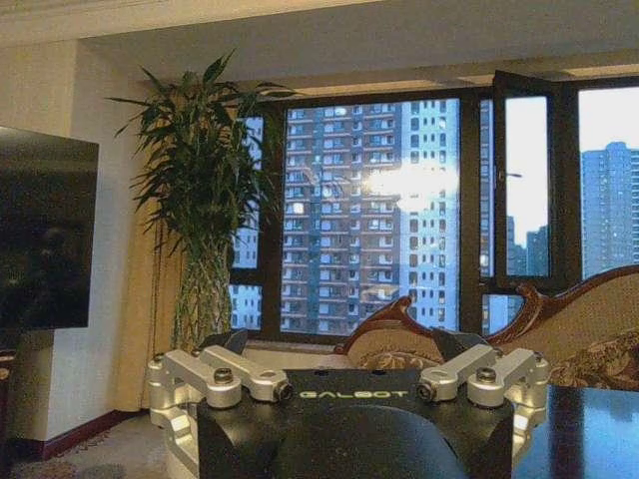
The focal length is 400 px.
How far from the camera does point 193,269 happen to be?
5.959 feet

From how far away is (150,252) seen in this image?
2.210m

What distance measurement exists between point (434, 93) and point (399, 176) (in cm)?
52.8

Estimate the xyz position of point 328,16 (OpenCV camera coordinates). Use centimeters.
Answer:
(3.6, -94.4, 163.1)

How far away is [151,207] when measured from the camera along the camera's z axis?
7.338 feet

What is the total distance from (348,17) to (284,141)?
3.257 feet

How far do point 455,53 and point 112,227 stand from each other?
1962 mm

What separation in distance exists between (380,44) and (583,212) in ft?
4.682

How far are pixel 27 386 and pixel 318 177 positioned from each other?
72.43 inches

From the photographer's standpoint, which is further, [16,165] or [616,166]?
[616,166]

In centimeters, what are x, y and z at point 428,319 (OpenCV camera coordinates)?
(63.5, 44.8, 230.6)

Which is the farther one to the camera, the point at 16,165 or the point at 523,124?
the point at 523,124

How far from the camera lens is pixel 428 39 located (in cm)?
181.2

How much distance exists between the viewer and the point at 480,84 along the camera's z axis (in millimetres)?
2268

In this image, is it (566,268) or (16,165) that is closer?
(16,165)

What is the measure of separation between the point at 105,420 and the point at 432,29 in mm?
2520

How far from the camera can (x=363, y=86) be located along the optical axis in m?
2.306

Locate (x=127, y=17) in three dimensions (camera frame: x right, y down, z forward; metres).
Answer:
(-0.820, -0.961, 1.666)

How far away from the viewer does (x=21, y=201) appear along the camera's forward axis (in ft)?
5.081

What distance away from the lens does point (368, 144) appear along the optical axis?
242.7cm

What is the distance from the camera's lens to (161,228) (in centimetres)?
221.6
